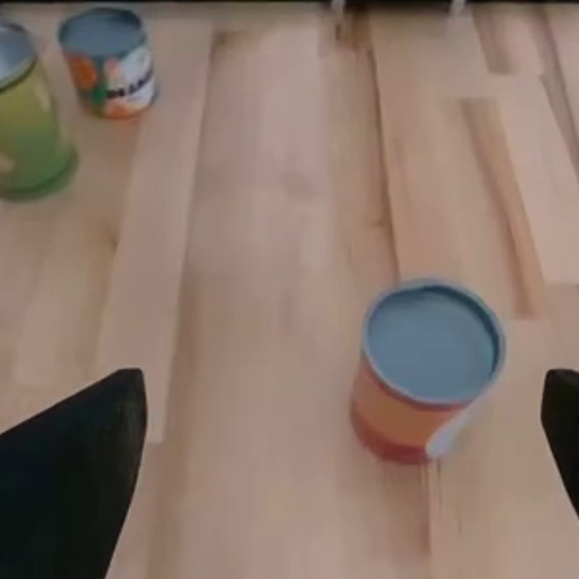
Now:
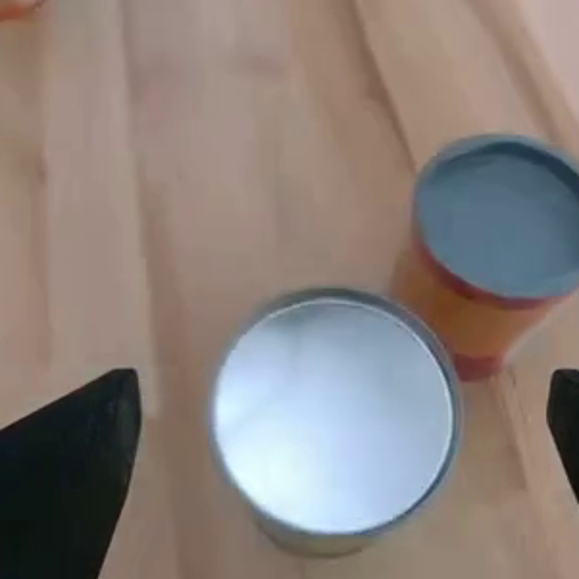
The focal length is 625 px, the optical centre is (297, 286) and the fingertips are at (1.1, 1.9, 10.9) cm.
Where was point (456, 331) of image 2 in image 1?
[386, 423]
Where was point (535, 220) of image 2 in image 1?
[454, 348]
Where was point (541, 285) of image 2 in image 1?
[452, 395]
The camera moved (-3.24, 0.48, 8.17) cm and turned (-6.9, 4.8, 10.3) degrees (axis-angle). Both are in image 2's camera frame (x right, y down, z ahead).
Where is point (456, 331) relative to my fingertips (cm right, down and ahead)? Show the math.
Match in image 1: (386, 423)
Lens distortion: small
Without the rotation = (386, 423) rotated by (6.9, -4.8, -10.3) degrees = (348, 332)
Disparity in x = 348 − 456 = -108 px
Pixels from centre = 348 − 297 = 51 px
Depth = (focal length × move right − pixels from centre × move ahead) / disparity = (625 × (-3.24) − 51 × 8.17) / (-108) = (-2025 − 416.67) / (-108) = -2441.67 / (-108) = 22.6 cm
Right of the camera = (x − centre x) × depth / focal length = (456 − 297) × 22.6 / 625 = 5.7 cm
Down from the camera = (y − centre y) × depth / focal length = (331 − 286) × 22.6 / 625 = 1.6 cm
From the fingertips = (right, down, depth) − fingertips = (5.7, 1.6, 22.6) − (1.1, 1.9, 10.9) = (4.6, -0.3, 11.7) cm
Between the fingers? no
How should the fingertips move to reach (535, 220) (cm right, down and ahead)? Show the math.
Match in image 1: (454, 348)
Lens distortion: small
Without the rotation = (454, 348) rotated by (6.9, -4.8, -10.3) degrees = (401, 249)
Disparity in x = 401 − 535 = -134 px
Pixels from centre = 401 − 297 = 104 px
Depth = (focal length × move right − pixels from centre × move ahead) / disparity = (625 × (-3.24) − 104 × 8.17) / (-134) = (-2025 − 849.68) / (-134) = -2874.68 / (-134) = 21.5 cm
Right of the camera = (x − centre x) × depth / focal length = (535 − 297) × 21.5 / 625 = 8.2 cm
Down from the camera = (y − centre y) × depth / focal length = (220 − 286) × 21.5 / 625 = -2.3 cm
From the fingertips = (right, down, depth) − fingertips = (8.2, -2.3, 21.5) − (1.1, 1.9, 10.9) = (7.1, -4.2, 10.6) cm
Between the fingers? no
